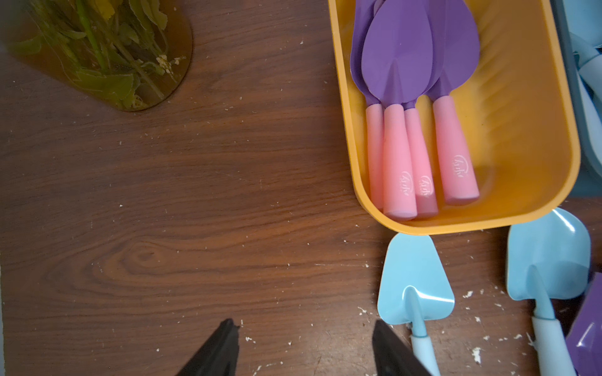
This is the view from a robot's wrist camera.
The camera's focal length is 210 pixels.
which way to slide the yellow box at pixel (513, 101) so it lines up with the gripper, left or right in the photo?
Left
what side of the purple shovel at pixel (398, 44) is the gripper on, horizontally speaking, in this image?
Left
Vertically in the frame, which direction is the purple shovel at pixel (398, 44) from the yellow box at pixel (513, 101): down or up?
Up
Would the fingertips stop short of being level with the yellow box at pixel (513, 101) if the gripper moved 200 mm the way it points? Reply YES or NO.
NO
